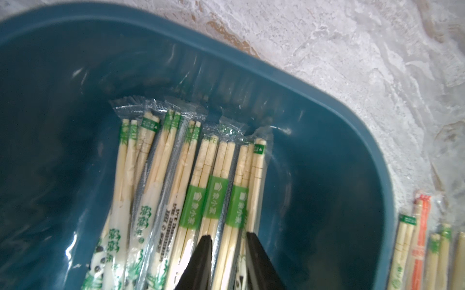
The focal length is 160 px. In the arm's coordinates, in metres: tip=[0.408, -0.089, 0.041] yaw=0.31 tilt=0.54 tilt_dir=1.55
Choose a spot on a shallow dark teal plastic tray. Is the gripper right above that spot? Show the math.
Shallow dark teal plastic tray: pixel (83, 54)
Spot straight below the gripper: (225, 231)
Gap right in the picture ≈ -0.062 m
Gap up in the picture ≈ 0.083 m
Picture right, in the arm's axes = (cos(yaw), sin(yaw)) = (cos(0.31), sin(0.31)) = (0.952, 0.305)
Picture up, in the arm's axes = (-sin(yaw), cos(yaw)) = (-0.305, 0.952)
Move = gap right × picture right + gap up × picture up = -0.062 × (0.952, 0.305) + 0.083 × (-0.305, 0.952) = (-0.084, 0.060) m
Goal = tip + move = (0.408, -0.089) + (-0.084, 0.060) = (0.324, -0.029) m
Length of the move = √((-0.084)² + 0.060²) = 0.103 m
Lined up (within 0.02 m)? 0.103 ≥ 0.02, so no
